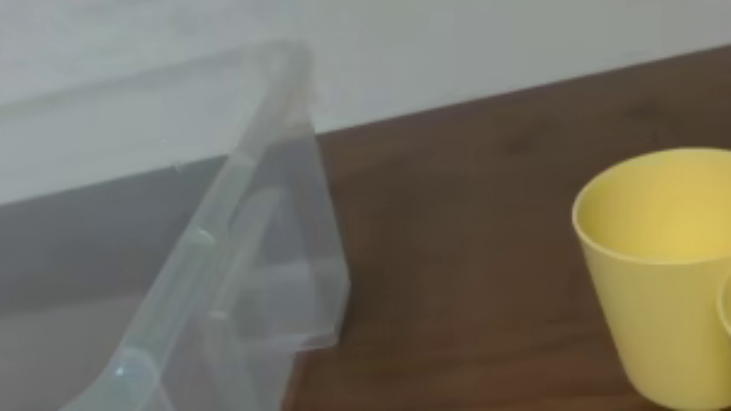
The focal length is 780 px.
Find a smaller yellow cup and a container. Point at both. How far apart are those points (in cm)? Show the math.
Smaller yellow cup: pixel (684, 203), depth ≈ 31.5 cm
Container: pixel (54, 260), depth ≈ 45.9 cm
Offset in the image plane ≈ 32.5 cm
Depth offset = 45.9 − 31.5 = 14.4 cm
Straight-line distance = √(offset in the image plane² + depth offset²) = √(32.5² + 14.4²) = 35.5 cm
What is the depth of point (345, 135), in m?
0.62
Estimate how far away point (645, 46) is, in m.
0.59
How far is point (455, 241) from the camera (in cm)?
45.2
